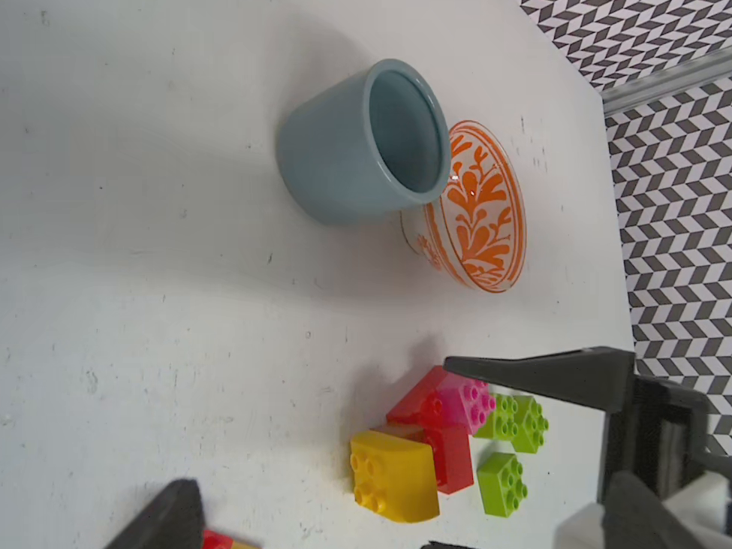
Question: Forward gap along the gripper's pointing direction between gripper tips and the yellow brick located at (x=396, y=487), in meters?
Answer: 0.110 m.

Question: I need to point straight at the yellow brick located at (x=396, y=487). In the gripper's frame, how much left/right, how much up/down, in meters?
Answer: 0.009 m to the right, 0.152 m down.

